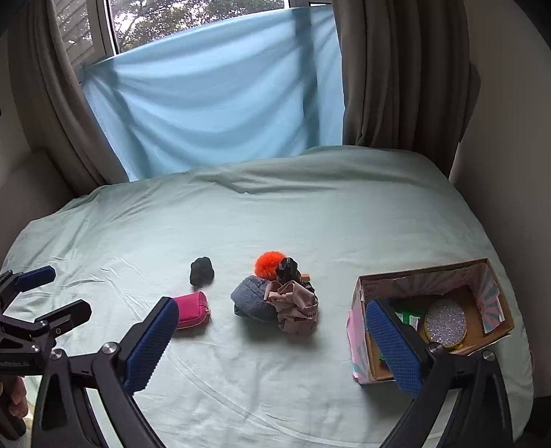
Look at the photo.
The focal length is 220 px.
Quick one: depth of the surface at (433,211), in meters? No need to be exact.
approx. 0.54 meters
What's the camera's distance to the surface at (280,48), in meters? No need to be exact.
approx. 0.71 meters
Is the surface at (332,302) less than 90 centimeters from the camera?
yes
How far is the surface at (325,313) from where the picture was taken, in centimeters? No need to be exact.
approx. 40 centimeters
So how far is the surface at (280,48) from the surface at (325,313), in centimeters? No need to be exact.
approx. 96 centimeters
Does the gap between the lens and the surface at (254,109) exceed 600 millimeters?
yes
